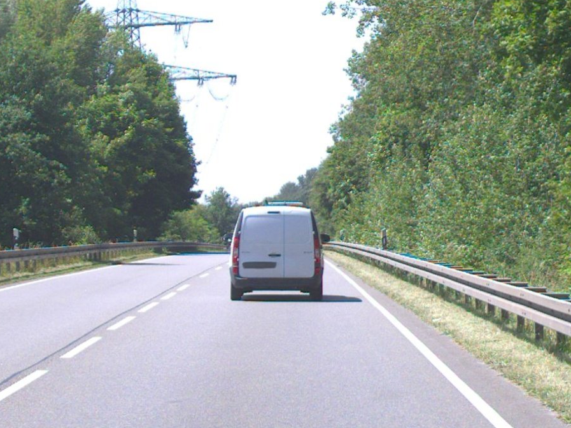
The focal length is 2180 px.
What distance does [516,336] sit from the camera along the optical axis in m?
25.5

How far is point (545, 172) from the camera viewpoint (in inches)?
1980

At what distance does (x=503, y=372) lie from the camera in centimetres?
2110

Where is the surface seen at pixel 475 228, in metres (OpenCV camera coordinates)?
(4.51, 0.34, 51.58)

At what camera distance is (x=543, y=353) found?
75.5 feet

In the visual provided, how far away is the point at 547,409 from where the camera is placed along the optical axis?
1721 cm

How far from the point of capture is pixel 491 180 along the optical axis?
50.4 m

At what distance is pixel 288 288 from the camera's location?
40192mm

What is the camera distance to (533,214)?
4849 cm

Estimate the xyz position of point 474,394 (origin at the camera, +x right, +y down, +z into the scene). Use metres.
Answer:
(1.63, 1.54, 18.73)

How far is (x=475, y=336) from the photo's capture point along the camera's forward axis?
27.3 meters

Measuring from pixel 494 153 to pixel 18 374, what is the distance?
33.0 metres

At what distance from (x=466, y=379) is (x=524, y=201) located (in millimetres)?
29233

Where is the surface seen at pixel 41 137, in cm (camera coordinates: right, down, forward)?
(-893, -279, 8018)
